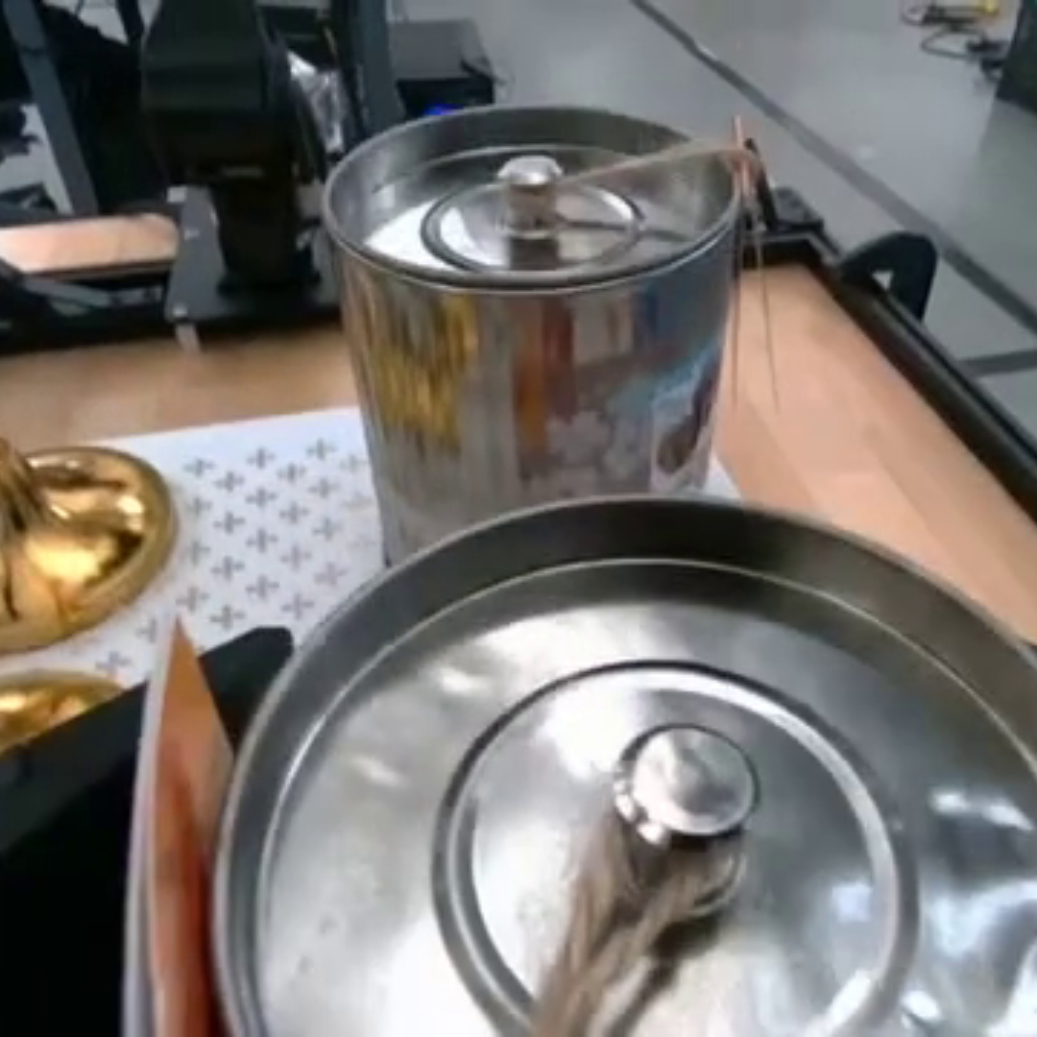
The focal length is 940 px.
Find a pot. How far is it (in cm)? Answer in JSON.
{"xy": [534, 283], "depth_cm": 14.5}
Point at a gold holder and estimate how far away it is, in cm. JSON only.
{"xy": [15, 560], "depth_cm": 21.0}
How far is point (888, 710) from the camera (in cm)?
9.1
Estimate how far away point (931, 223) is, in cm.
260.1
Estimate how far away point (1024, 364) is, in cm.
206.5
